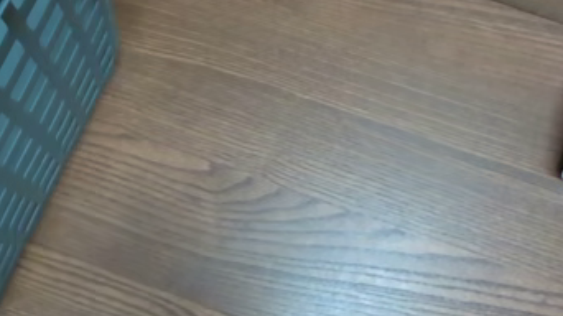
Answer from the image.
Let me know the depth of the point at x=310, y=262. I need it in centimeters. Use a full sentence. Looking through the camera, the point at x=310, y=262 is about 47cm away.
How far away from the viewer does the point at x=511, y=4 sit? I need it in centimeters. Use a full sentence. The point at x=511, y=4 sits 56cm from the camera.
Of the two, the point at x=176, y=7 and the point at x=45, y=259, which is closest to the camera? Use a full sentence. Checking the point at x=176, y=7 against the point at x=45, y=259, the one with less depth is the point at x=45, y=259.
Looking at this photo, what's the depth of the point at x=288, y=145? I need it in centimeters. Use a full sentence. The point at x=288, y=145 is at a depth of 50cm.
Is the point at x=376, y=160 nearer than 90cm to the camera or not? yes
Checking: how far is the point at x=176, y=7 from the point at x=45, y=259? I need it in centimeters. Use a full sentence. The estimated distance from the point at x=45, y=259 to the point at x=176, y=7 is 27cm.
Along the viewing direction, how far away is the point at x=135, y=20? I need it in centimeters. Use a full sentence. The point at x=135, y=20 lies at roughly 52cm from the camera.
